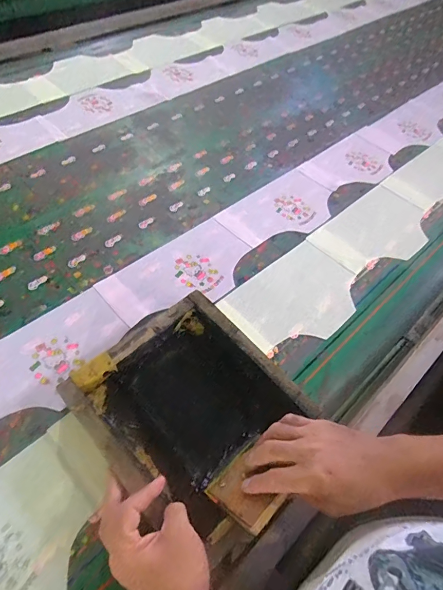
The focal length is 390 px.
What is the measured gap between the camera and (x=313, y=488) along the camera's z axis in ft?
1.278

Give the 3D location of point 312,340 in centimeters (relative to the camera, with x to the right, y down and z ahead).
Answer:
(15.1, 7.6, 64.2)

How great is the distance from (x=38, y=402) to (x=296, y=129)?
884 mm

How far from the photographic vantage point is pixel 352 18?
60.65 inches

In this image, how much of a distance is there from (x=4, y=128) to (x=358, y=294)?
34.14 inches

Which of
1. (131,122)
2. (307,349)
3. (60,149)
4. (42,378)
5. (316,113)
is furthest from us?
(316,113)

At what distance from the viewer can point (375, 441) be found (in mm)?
424

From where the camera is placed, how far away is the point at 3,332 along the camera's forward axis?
603mm

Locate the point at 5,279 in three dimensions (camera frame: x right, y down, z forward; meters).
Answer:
(-0.368, -0.027, 0.658)

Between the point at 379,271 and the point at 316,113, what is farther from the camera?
the point at 316,113

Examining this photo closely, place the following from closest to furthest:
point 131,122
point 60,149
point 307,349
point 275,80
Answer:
point 307,349, point 60,149, point 131,122, point 275,80

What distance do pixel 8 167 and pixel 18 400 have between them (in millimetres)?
538

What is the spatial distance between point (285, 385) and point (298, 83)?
3.371 feet

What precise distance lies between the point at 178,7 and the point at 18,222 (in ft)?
4.380

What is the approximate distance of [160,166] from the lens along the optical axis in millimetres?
879

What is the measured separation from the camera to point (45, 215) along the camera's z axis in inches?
29.69

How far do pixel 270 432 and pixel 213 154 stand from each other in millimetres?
688

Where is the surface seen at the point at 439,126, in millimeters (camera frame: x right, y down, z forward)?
(639, -494, 1135)

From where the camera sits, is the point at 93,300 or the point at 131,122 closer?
the point at 93,300

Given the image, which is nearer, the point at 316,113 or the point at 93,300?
the point at 93,300

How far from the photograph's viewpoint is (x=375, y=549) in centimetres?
33.9

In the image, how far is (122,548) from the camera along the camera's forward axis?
1.248ft

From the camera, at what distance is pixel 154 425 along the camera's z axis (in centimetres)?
53.6
